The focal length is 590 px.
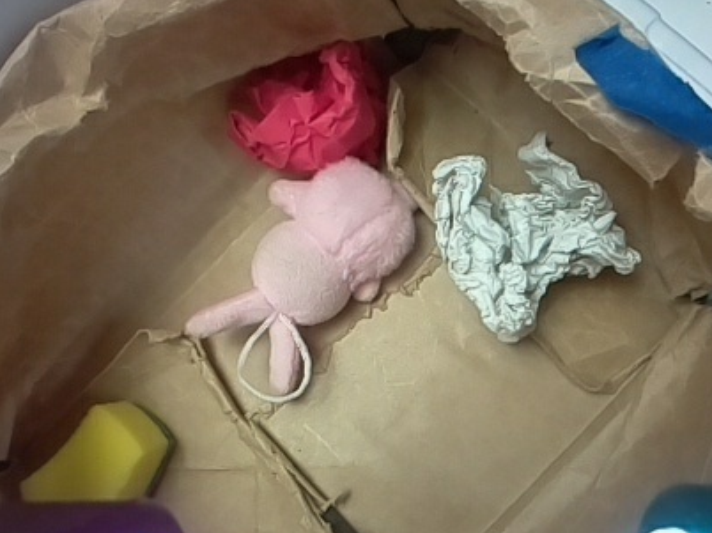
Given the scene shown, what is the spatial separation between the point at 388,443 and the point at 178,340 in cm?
9.3

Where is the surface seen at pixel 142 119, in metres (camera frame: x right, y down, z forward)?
(-0.075, -0.052, 0.215)

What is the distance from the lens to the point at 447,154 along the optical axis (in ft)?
0.774

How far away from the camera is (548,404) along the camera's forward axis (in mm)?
213

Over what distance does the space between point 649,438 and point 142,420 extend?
187mm

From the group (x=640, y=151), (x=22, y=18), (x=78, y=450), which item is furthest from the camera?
(x=78, y=450)

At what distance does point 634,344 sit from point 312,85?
0.152m

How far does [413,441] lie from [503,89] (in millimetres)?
142

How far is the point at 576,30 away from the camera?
13.8 centimetres

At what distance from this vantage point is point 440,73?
0.242m

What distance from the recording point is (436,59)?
0.239 m

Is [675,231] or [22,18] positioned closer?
[22,18]

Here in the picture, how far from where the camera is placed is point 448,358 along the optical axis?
0.222 m

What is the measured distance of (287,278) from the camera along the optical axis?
0.676ft

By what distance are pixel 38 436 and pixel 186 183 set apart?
0.389 ft

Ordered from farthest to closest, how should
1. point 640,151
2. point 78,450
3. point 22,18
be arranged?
1. point 78,450
2. point 22,18
3. point 640,151

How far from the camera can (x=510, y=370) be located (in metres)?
0.218

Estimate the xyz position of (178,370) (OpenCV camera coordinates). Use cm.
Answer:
(-7.1, 4.1, 23.4)

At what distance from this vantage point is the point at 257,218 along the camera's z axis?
246 millimetres

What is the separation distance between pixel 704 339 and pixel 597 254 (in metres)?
0.054

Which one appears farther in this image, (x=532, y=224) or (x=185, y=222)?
(x=185, y=222)

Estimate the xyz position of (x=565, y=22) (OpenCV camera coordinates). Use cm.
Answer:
(4.9, -5.7, 13.8)
